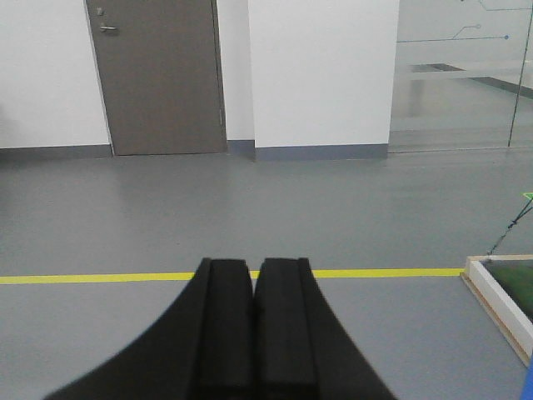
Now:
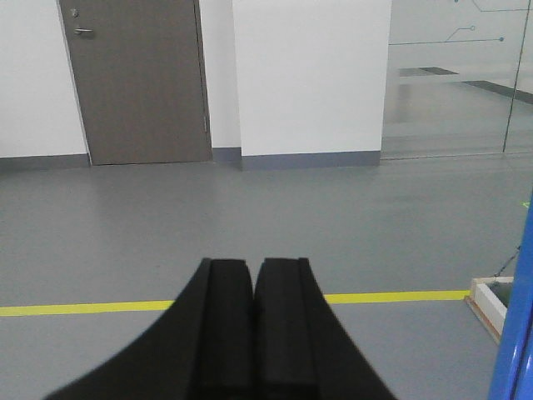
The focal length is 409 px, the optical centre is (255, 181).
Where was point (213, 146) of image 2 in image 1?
[228, 138]
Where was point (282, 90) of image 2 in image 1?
[295, 85]
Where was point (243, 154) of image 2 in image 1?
[257, 146]
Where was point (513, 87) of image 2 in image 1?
[518, 83]
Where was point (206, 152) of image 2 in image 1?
[221, 144]
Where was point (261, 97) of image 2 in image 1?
[274, 91]
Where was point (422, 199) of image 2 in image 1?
[427, 189]
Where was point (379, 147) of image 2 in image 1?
[386, 141]
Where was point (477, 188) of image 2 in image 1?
[480, 180]
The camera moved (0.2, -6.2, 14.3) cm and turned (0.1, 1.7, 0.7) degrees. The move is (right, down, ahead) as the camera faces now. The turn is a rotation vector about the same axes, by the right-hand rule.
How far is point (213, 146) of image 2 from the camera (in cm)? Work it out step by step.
In image 1: (228, 138)
Lens distortion: small
With the camera's turn undone = (228, 138) rotated by (-0.1, -1.7, -0.7) degrees = (215, 139)
Parallax in y = 139 − 146 = -7 px, too small to triangulate
Depth by eye ≈ 298.1 cm
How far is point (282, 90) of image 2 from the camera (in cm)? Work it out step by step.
In image 1: (295, 85)
Lens distortion: small
With the camera's turn undone = (295, 85) rotated by (-0.1, -1.7, -0.7) degrees = (282, 86)
Parallax in y = 86 − 90 = -4 px, too small to triangulate
Depth by eye ≈ 260.1 cm
